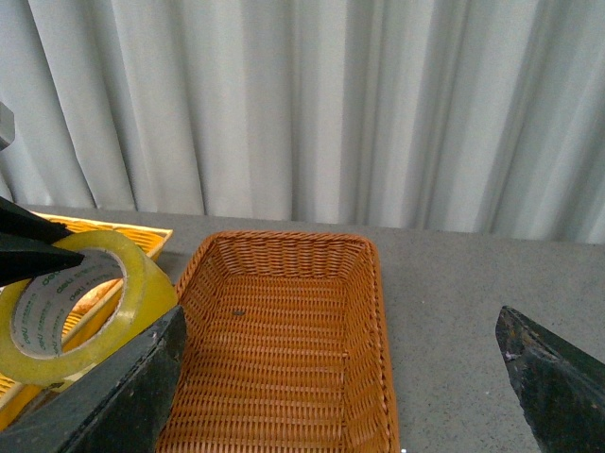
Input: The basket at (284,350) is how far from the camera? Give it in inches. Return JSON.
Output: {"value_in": 17.0}
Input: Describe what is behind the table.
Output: A pale grey curtain hangs in folds behind the table.
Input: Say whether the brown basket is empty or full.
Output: Empty
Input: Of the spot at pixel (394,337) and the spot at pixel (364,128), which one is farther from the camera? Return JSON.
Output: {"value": "spot at pixel (364,128)"}
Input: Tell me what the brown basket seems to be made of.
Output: It seems to be made of woven wicker or a plastic imitation of it.
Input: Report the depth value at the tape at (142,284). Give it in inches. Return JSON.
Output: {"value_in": 9.4}
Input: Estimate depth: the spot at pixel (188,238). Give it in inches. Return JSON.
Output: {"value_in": 26.9}
